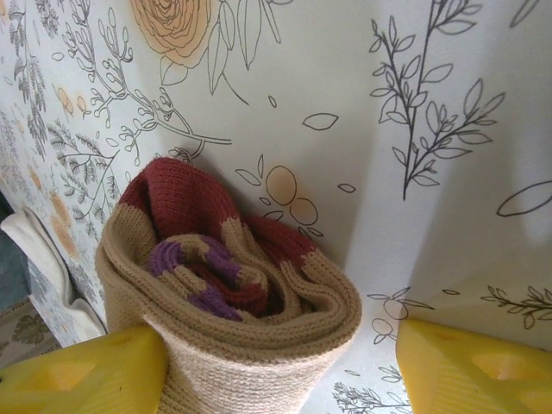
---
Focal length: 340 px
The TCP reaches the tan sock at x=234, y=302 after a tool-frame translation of 0.013 meters left, 0.011 meters up and 0.001 meters forward.
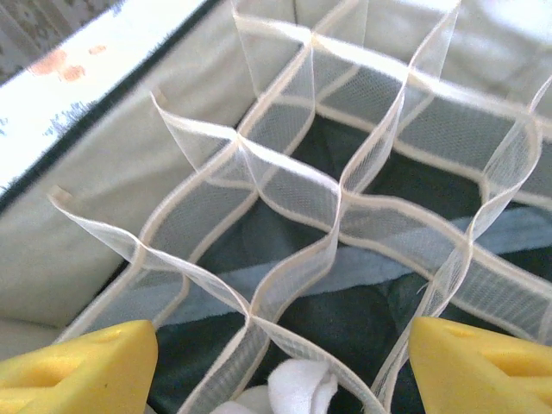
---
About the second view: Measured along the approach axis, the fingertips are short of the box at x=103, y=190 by 0.116 meters.
